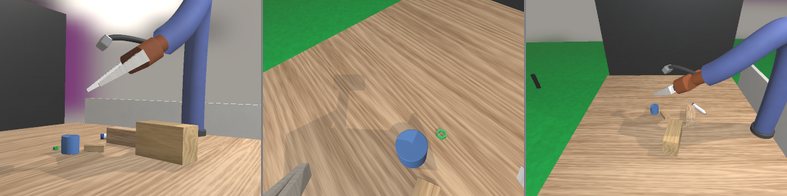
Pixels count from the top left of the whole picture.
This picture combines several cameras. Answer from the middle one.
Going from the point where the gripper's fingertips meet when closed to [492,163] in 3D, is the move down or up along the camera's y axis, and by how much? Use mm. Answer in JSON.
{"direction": "down", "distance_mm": 47}

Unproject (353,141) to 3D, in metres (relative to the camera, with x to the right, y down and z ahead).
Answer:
(-0.061, 0.067, 0.256)

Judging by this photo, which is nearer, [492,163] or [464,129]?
[492,163]

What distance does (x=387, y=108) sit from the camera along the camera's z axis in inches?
11.09

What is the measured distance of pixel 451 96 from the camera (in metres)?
0.279

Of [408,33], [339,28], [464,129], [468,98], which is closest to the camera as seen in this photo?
[464,129]

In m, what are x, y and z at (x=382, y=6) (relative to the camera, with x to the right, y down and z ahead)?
(-0.149, -1.256, 2.293)

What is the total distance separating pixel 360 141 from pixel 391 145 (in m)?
0.048

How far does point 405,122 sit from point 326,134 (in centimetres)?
12.9

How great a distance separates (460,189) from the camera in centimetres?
20.4

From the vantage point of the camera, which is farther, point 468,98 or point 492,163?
point 468,98

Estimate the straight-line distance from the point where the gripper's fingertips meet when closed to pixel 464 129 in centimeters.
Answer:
18.4

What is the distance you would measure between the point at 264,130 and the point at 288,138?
0.052 meters

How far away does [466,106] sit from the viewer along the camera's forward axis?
0.872 feet

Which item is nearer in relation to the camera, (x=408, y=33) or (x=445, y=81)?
(x=445, y=81)

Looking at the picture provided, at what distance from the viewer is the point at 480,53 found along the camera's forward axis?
325 mm

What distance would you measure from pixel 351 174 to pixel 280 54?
225.5 centimetres

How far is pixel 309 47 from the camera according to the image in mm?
1976

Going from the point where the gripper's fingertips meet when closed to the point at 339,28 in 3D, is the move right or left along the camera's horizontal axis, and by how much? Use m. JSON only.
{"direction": "left", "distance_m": 0.701}

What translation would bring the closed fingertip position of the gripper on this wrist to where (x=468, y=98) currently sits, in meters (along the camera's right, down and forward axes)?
(0.112, -0.037, 0.187)

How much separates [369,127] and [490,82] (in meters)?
0.219

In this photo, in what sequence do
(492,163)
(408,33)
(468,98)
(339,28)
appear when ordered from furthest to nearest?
(339,28)
(408,33)
(468,98)
(492,163)

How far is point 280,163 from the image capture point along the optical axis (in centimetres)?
25.1

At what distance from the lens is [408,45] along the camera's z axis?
365mm

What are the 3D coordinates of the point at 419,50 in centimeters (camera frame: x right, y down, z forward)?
(5.6, -10.0, 35.2)

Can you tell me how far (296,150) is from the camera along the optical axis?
259mm

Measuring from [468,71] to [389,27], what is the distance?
0.219 m
